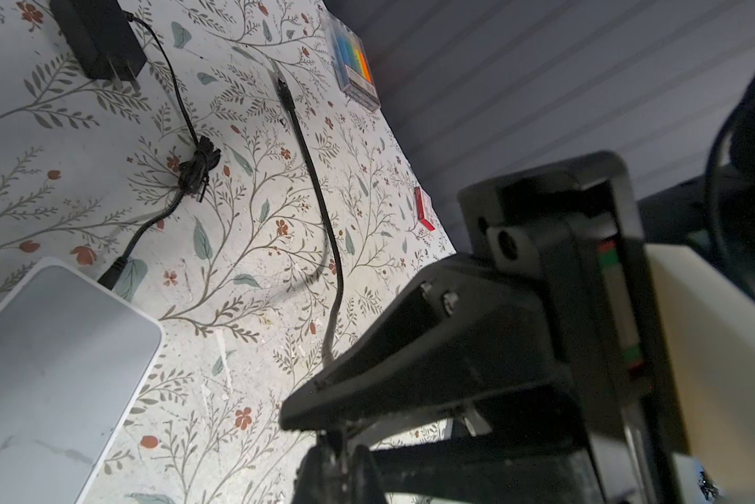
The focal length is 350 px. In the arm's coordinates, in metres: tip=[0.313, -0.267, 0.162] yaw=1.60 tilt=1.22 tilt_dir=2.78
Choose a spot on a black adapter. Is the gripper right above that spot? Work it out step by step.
Black adapter: at (89, 17)
Going straight down, the gripper lands at: (123, 494)
Gap right in the image ≈ -0.107 m
Gap up in the image ≈ 0.240 m
Image right, in the arm's axes = (cos(yaw), sin(yaw)) = (cos(1.60), sin(1.60)) = (-0.029, 1.000)
Image up, in the arm's axes = (-sin(yaw), cos(yaw)) = (-1.000, -0.029)
Move = gap right · image right + gap up · image up = -0.107 · (-0.029, 1.000) + 0.240 · (-1.000, -0.029) = (-0.237, -0.114) m
New position = tip + move = (0.313, -0.267) + (-0.237, -0.114) = (0.076, -0.381) m
Distance to move = √((-0.237)² + (-0.114)²) = 0.263 m
Lined up (within 0.02 m)? 0.263 ≥ 0.02, so no
